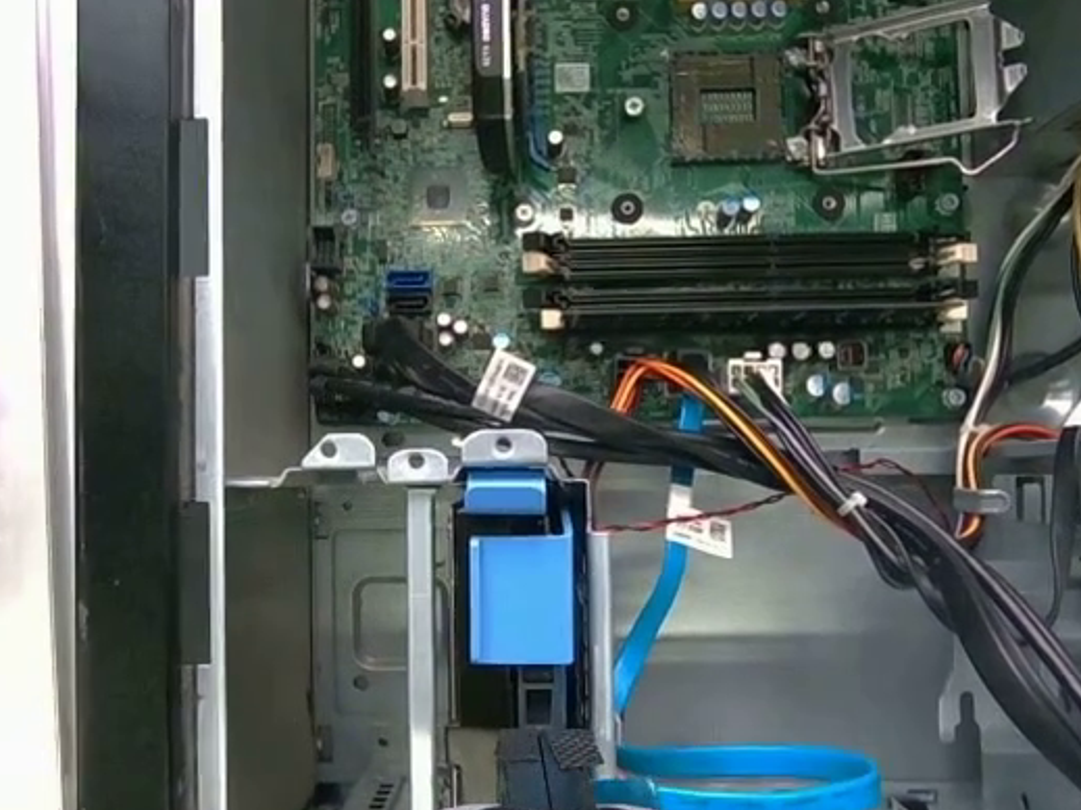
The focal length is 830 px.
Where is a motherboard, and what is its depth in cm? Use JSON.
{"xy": [569, 171], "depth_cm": 31.0}
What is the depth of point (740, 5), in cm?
30.4
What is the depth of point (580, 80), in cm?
31.3
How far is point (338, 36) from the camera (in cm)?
31.7
